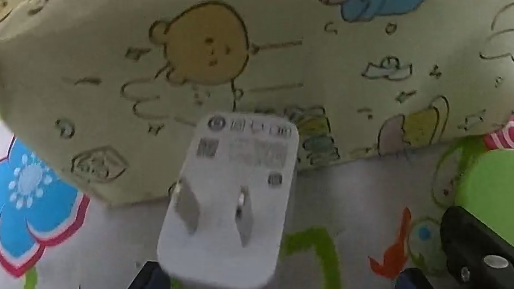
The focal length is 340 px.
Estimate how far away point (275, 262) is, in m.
0.072
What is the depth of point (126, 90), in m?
0.073
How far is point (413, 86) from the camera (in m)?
0.097
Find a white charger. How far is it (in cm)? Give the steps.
Position in the image: (228, 208)
Edge pixels: (173, 187), (286, 210)
Span in the image = sqrt((286 - 173)^2 + (210 - 187)^2) = 115 px
True span ≈ 2.7 cm
Depth = focal length * true span / span in the image = 340 * 2.7 / 115 = 8.0 cm
